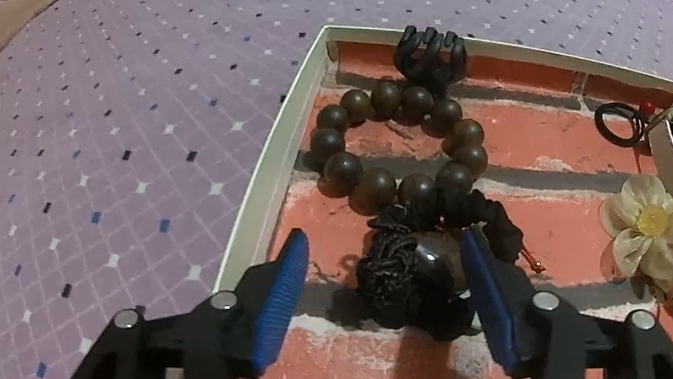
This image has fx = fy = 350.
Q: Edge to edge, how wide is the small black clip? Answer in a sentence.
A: I'd put it at 48mm.
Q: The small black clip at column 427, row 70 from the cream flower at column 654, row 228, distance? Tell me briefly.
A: roughly 169mm
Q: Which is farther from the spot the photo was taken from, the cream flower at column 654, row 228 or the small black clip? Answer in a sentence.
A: I'd go with the small black clip.
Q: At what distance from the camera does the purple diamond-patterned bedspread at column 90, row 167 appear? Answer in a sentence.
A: The camera is 180mm from the purple diamond-patterned bedspread.
